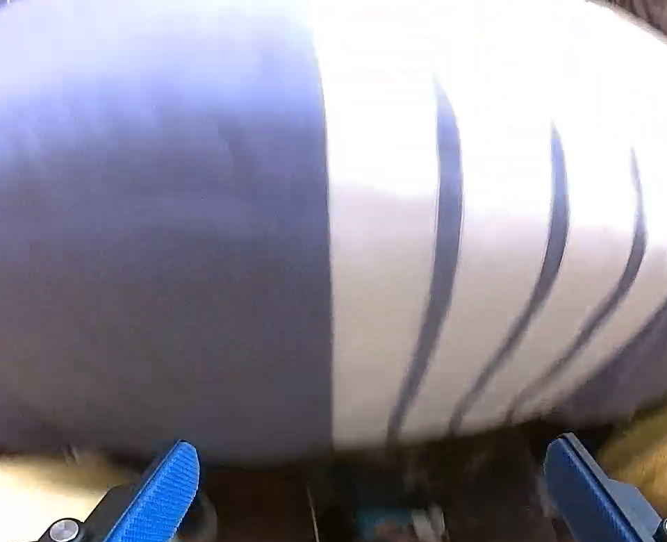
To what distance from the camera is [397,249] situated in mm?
166

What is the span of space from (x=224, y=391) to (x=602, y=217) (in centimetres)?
21.1

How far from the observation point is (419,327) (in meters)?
0.197

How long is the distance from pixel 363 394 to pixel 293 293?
0.102m

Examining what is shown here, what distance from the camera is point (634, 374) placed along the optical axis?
27.4 cm

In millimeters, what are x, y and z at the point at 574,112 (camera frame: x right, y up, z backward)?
(109, 78, -168)

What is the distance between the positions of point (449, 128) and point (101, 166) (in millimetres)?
132

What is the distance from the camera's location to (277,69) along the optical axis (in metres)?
0.154

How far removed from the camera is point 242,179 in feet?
0.490

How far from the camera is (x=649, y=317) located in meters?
0.211

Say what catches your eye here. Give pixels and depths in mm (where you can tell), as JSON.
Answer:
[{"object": "big bed", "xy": [96, 206], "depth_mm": 143}, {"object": "dark bin", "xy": [520, 540]}]

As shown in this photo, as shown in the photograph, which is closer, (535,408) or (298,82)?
(298,82)

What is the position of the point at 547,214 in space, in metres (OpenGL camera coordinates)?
(0.090, 0.026, -0.166)

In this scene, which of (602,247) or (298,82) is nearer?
(298,82)

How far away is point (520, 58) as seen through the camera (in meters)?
0.186

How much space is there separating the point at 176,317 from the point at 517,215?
148 mm

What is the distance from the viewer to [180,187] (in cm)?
14.7

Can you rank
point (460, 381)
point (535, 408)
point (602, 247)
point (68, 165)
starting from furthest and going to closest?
point (535, 408), point (460, 381), point (602, 247), point (68, 165)
